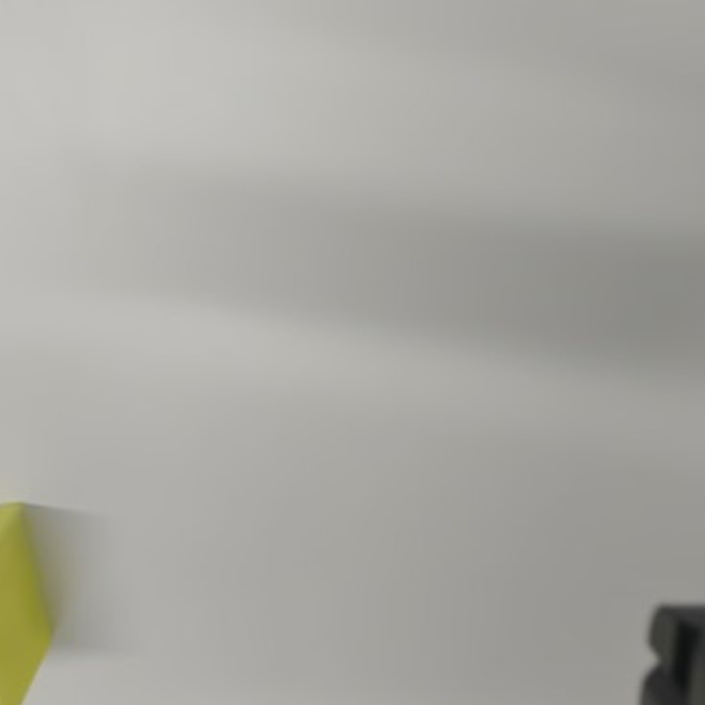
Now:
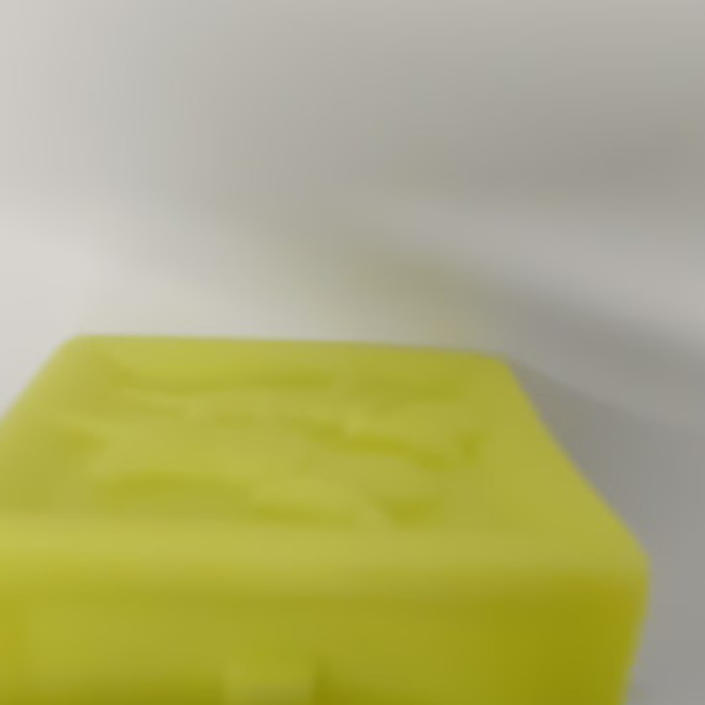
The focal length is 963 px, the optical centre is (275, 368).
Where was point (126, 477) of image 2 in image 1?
out of view
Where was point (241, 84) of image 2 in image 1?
out of view
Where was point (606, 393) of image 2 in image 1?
[61, 514]
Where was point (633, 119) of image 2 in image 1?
[37, 428]
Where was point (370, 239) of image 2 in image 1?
out of view
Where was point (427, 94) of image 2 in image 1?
out of view
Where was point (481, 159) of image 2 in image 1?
out of view
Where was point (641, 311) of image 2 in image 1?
[62, 486]
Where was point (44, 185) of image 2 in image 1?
out of view
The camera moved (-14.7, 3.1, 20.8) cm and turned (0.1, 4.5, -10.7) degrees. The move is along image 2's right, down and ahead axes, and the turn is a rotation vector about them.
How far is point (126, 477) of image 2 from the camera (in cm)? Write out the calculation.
Match in image 1: out of view, so can't triangulate
Estimated depth ≈ 7.8 cm
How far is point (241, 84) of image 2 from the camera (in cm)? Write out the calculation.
Match in image 1: out of view, so can't triangulate
Estimated depth ≈ 10.7 cm
